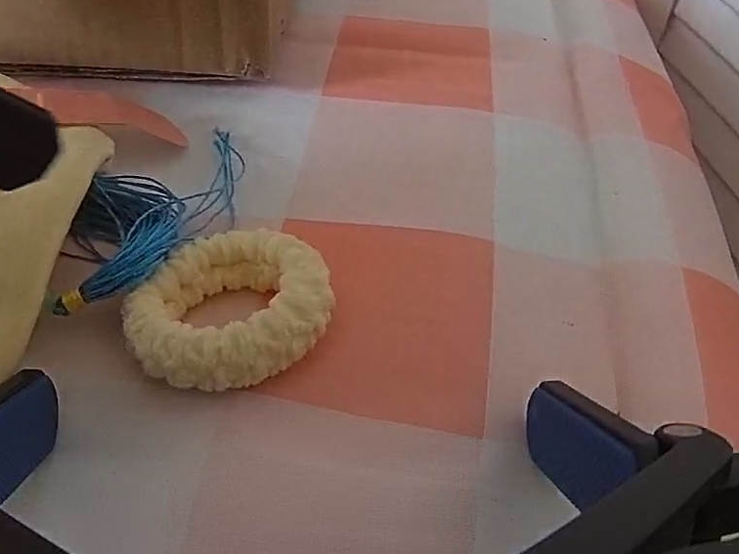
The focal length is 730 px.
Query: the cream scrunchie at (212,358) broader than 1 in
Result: Yes
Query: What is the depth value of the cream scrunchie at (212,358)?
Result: Approximately 14 cm.
